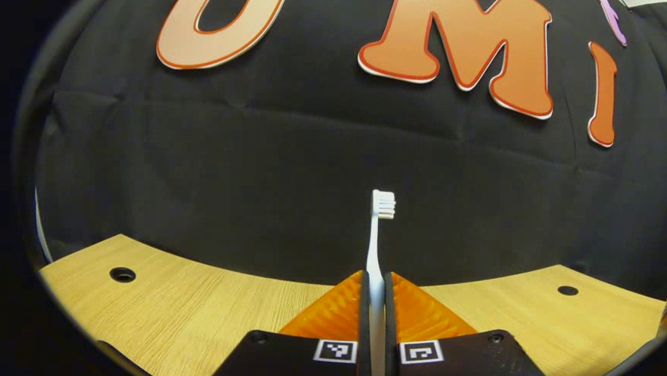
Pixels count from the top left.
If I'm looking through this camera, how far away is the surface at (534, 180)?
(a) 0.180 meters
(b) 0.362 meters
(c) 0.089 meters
b
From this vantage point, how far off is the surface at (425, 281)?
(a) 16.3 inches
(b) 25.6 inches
a
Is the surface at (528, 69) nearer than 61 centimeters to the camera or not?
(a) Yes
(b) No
a
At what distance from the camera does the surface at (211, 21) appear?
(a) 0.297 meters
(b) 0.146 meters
a
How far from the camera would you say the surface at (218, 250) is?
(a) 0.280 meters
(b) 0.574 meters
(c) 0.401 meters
c
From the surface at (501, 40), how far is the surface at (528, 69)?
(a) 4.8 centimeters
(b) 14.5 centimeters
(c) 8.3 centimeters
c
